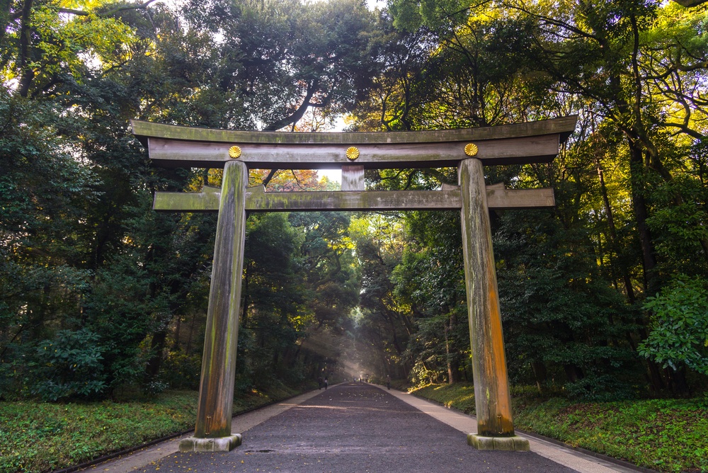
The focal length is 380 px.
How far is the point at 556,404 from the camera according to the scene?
384 inches

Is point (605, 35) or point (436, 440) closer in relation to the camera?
point (436, 440)

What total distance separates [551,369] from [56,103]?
17.3m

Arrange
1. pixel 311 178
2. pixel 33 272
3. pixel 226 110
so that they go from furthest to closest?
pixel 311 178
pixel 226 110
pixel 33 272

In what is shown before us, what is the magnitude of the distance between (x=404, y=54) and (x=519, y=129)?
7546 millimetres

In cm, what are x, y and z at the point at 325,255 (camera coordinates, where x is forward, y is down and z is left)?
(2762, 143, 211)

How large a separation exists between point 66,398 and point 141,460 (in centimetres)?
464

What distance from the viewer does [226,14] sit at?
45.9ft

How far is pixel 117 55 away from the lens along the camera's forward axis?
43.6ft

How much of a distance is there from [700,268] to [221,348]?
10394 millimetres

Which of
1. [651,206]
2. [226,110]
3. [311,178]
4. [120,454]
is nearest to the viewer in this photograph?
[120,454]

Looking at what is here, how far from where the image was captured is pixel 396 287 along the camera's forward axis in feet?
71.5

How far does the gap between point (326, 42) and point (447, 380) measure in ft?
68.2

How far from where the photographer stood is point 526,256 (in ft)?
36.0

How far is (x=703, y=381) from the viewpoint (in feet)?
35.3

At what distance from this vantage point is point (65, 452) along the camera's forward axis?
552cm

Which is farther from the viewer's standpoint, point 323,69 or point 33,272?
point 323,69

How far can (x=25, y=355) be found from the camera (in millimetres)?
8820

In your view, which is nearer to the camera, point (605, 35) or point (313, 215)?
point (605, 35)

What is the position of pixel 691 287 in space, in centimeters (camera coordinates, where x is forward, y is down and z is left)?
(680, 93, -611)

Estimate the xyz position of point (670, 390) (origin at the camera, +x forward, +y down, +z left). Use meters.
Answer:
(9.77, 4.01, -8.24)

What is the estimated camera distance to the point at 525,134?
6.94m

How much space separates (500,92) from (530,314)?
7.30 m
